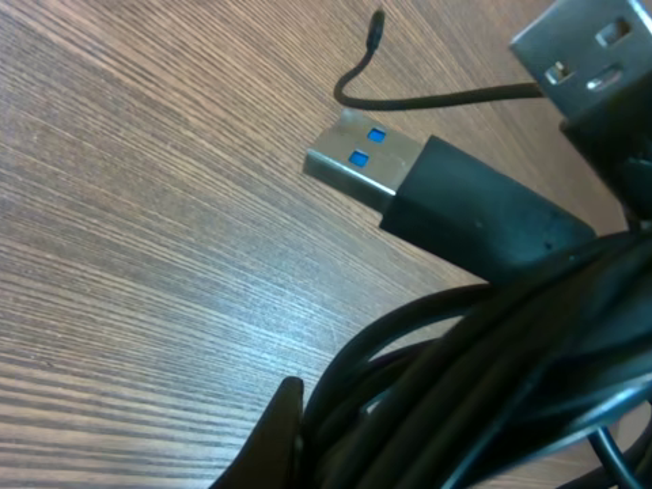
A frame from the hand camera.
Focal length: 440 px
point (624, 326) depth: 6.9 cm
camera range to point (226, 363): 23.7 cm
camera range to point (50, 97): 17.3 cm
lens-to-point (21, 467) distance: 18.0 cm
depth to point (227, 189): 22.6 cm
point (48, 315) camera distance: 18.0 cm
point (27, 56) camera depth: 16.6 cm
point (226, 363) to point (27, 56) straight line: 16.5 cm
